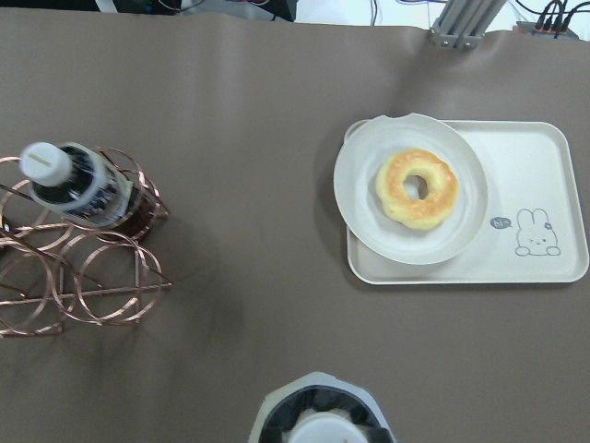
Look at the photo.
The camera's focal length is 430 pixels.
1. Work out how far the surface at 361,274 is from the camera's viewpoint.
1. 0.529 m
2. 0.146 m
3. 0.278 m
1
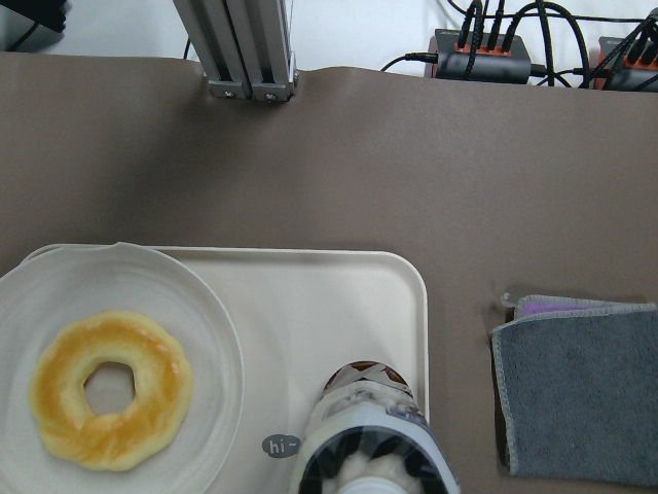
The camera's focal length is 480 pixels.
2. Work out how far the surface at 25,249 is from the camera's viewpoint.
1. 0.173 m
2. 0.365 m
2
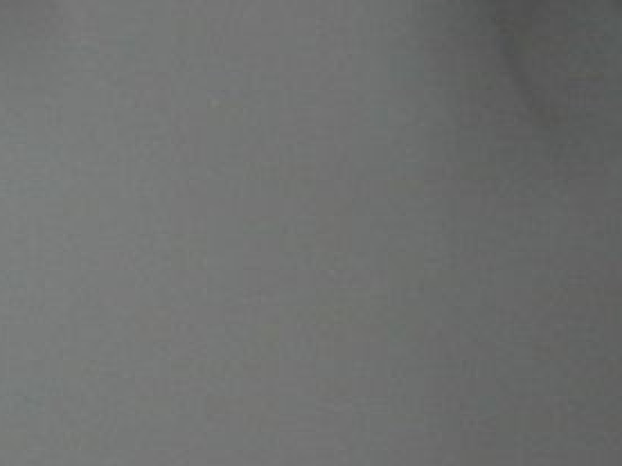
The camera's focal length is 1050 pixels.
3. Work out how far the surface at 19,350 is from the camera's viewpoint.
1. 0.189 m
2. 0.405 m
2
